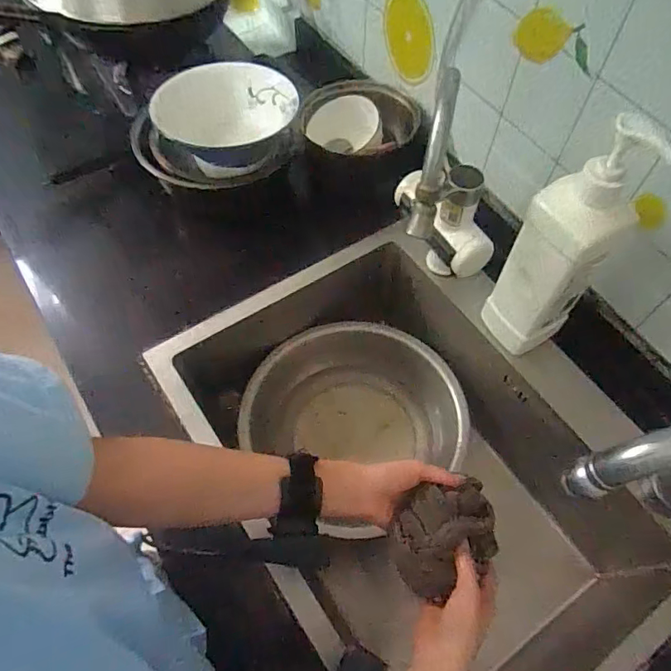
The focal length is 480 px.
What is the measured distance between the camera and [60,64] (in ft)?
3.082

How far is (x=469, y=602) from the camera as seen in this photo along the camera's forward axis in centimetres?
36.6

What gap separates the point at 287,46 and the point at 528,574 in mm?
1006

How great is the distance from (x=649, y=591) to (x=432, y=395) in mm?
385

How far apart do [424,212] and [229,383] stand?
38.3cm

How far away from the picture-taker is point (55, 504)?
271 millimetres

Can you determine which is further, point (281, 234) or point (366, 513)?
point (281, 234)

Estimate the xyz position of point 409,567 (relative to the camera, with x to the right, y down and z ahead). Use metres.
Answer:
(0.067, 0.207, 0.400)

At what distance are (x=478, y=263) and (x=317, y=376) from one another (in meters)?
0.313

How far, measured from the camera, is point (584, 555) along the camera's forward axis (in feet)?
2.048

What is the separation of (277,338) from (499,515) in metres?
0.440

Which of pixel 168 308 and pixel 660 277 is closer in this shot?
pixel 660 277

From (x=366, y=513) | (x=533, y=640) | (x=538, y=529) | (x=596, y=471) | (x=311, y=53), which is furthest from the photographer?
(x=311, y=53)

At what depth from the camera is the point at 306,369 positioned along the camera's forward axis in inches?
30.01

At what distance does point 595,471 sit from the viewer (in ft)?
0.969

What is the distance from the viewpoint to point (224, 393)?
0.696 meters

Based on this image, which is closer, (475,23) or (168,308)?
(475,23)

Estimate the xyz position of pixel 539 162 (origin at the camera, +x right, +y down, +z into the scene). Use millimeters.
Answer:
(254, -209, 600)

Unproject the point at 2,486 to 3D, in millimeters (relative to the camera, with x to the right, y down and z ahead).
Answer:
(-167, 78, 244)

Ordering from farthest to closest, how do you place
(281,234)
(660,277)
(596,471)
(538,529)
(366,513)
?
(281,234) → (538,529) → (660,277) → (366,513) → (596,471)

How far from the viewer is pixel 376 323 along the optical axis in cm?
73.4

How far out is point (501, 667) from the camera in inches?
21.56

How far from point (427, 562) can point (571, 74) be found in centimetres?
51.2
